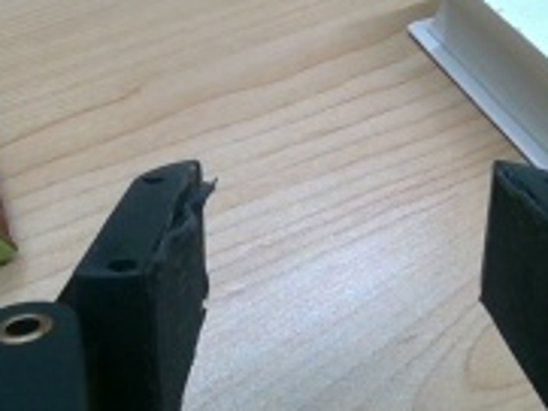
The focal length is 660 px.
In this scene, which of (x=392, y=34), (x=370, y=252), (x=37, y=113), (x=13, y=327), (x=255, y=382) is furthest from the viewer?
(x=392, y=34)

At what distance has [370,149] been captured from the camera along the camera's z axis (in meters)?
0.20

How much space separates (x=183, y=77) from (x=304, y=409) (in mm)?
116

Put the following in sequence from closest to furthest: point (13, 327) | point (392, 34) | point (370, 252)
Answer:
point (13, 327) → point (370, 252) → point (392, 34)

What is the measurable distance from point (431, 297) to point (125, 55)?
128 millimetres

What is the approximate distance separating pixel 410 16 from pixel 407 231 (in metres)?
0.10

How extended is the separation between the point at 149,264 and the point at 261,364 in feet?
0.28

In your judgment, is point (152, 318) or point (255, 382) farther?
point (255, 382)

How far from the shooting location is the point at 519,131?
200 millimetres

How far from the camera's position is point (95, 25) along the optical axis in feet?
0.76

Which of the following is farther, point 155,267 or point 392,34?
point 392,34

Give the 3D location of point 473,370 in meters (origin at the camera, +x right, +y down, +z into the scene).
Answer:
(0.047, 0.038, 0.154)

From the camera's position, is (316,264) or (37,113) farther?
(37,113)

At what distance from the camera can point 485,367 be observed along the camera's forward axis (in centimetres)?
15.4

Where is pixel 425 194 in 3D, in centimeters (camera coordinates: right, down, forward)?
(4.3, -0.3, 18.6)

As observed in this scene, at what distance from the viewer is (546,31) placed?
16.9 cm

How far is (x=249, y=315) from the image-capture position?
16.2cm

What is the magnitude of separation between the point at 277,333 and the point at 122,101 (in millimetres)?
93

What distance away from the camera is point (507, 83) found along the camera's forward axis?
19.7 cm

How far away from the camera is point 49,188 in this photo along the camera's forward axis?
185mm

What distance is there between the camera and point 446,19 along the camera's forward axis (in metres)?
0.22

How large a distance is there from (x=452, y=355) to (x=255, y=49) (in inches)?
4.79

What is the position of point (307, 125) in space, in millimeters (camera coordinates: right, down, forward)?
(10, -25, 202)
